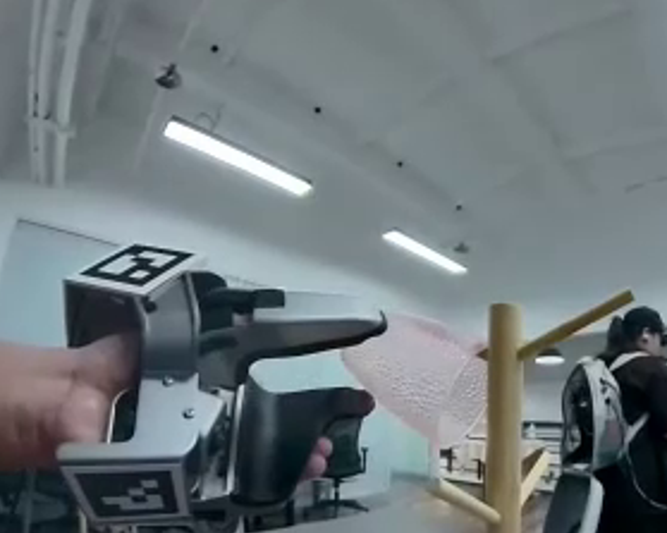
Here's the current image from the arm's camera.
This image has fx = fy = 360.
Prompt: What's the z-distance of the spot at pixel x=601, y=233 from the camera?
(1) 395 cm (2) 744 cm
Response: 1

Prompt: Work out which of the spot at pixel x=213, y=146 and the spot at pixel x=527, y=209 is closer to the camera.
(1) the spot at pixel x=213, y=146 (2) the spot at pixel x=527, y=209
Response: 1

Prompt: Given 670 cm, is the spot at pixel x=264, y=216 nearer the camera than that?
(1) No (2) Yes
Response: 2

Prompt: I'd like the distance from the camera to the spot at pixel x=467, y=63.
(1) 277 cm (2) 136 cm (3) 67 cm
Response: 1

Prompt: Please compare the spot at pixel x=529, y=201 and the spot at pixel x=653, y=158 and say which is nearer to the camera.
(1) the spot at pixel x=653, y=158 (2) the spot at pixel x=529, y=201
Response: 1

